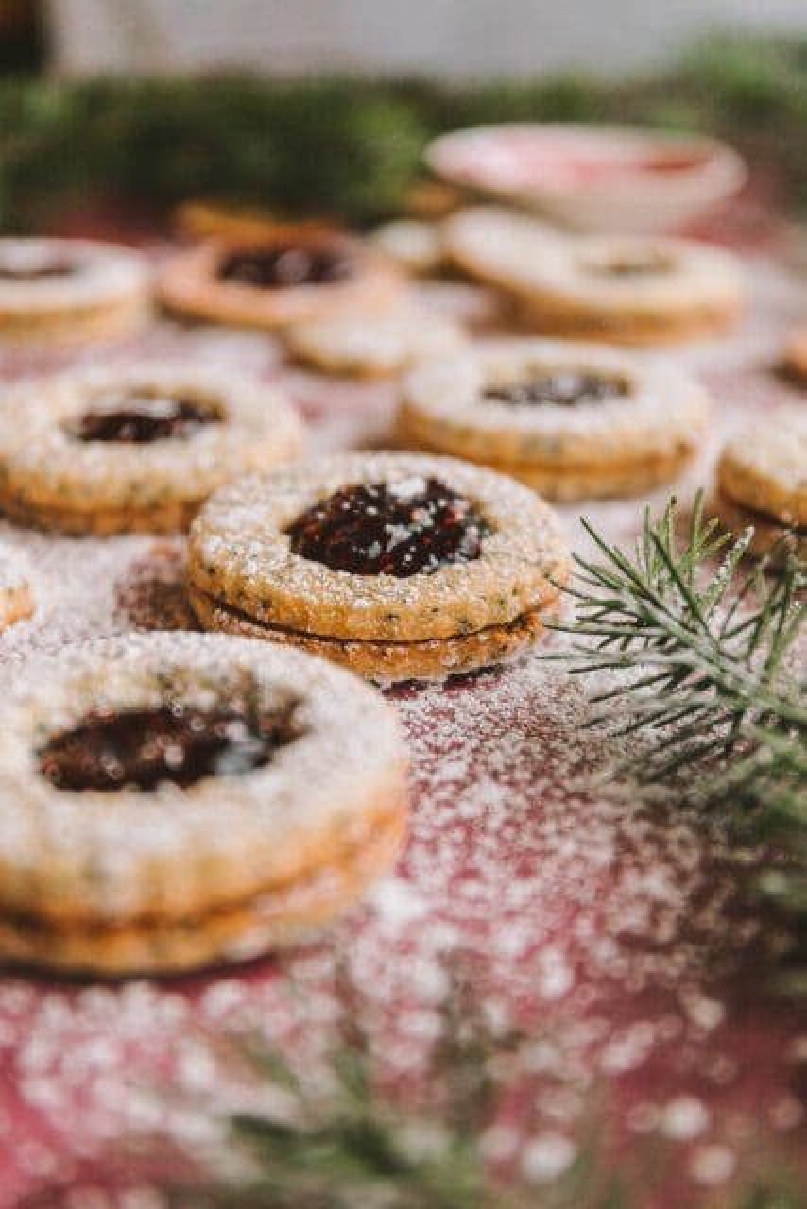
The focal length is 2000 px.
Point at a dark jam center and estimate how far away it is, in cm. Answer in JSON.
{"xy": [161, 747], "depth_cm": 27.0}
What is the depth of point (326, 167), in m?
0.530
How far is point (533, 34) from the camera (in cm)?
63.9
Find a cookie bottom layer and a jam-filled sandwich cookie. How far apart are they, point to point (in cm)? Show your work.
Cookie bottom layer: pixel (386, 654), depth ~ 30.5 cm
Jam-filled sandwich cookie: pixel (378, 563), depth ~ 31.4 cm
Difference in the image plane ~ 1.4 cm
Depth difference = 31.4 - 30.5 = 0.9 cm
Distance = sqrt(difference in the image plane**2 + depth difference**2) = sqrt(1.4**2 + 0.9**2) = 1.7 cm
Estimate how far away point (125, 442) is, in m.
0.364
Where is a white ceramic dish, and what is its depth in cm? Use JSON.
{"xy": [592, 172], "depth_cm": 52.6}
